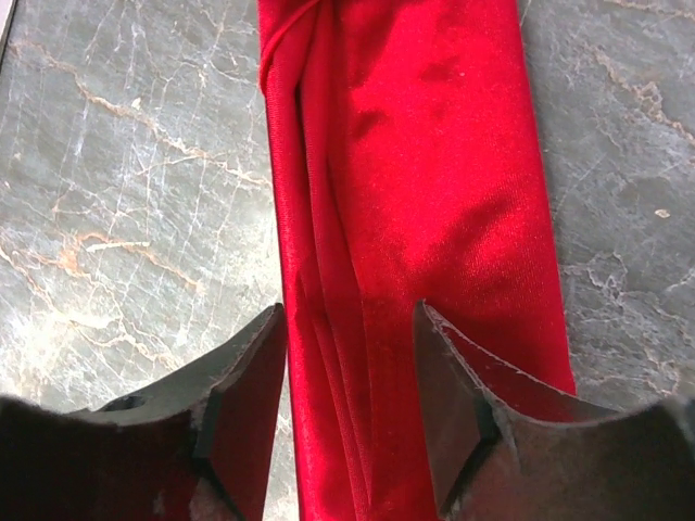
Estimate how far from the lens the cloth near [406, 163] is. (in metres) It's 0.150 metres away.
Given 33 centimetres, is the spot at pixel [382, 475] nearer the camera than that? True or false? true
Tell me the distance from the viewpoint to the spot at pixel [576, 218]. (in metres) Looks like 0.141 metres.
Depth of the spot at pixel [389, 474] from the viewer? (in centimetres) Looks like 15.4 centimetres.
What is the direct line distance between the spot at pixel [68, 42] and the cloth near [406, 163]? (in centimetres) Roughly 15.5 centimetres.
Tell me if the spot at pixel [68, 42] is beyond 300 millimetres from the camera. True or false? false
